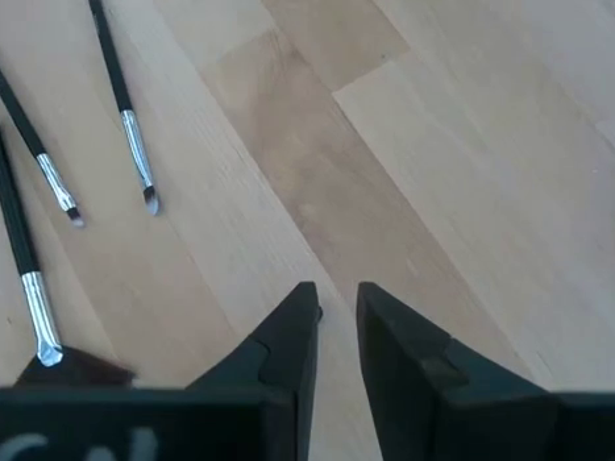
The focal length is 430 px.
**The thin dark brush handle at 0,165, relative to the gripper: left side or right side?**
Left

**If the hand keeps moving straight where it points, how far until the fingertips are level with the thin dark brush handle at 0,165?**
Approximately 10 centimetres

